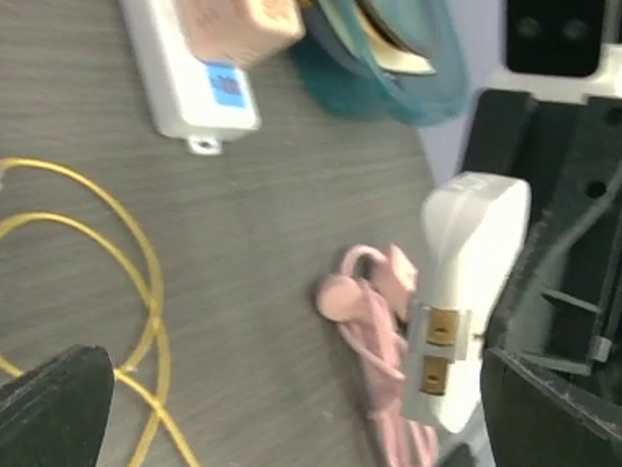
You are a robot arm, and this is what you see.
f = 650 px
Sweeping a ruler's edge top-to-bottom across the picture, which object does it meet first, the white power strip at <200, 102> or the pink cube at <239, 15>? The pink cube.
Trimming the image from the top edge downward, which of the pink cube at <239, 15> or the white power strip at <200, 102> stays visible longer? The white power strip.
